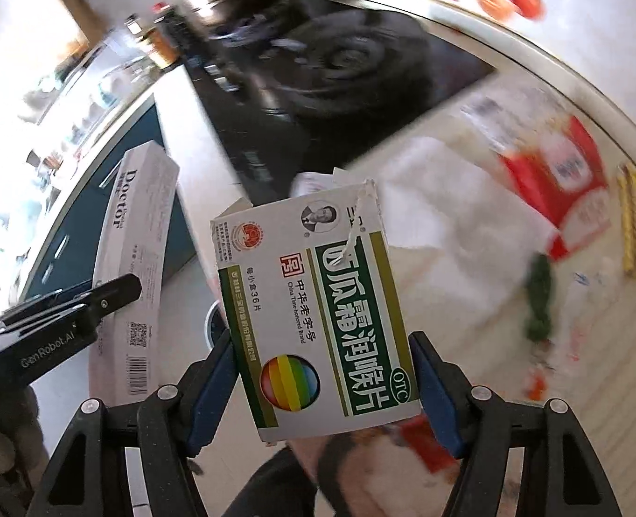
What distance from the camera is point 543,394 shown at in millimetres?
165

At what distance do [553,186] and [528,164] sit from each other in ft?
0.108

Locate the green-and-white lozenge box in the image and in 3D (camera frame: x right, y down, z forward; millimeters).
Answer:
(317, 316), at (0, 19, 95)

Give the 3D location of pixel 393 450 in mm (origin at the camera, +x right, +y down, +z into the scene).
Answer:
(63, 164, 199)

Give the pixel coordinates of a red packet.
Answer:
(559,181)

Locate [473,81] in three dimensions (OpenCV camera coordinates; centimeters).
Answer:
(19.0, -21.9, 26.7)

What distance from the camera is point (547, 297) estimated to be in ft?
0.597

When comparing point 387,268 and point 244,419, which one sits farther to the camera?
point 244,419

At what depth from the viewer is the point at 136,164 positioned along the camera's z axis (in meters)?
0.205

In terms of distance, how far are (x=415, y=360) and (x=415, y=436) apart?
161 mm

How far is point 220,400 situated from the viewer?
0.077 m

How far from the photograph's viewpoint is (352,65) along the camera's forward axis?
1.040 ft

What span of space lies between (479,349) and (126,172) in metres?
0.331

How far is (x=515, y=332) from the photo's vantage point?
19.1 cm

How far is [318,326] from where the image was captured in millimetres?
94

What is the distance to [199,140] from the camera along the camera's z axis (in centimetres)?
42.8

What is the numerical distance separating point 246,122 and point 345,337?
1.291 ft

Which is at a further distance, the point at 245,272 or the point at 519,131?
the point at 519,131

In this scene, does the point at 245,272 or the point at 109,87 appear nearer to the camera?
the point at 245,272
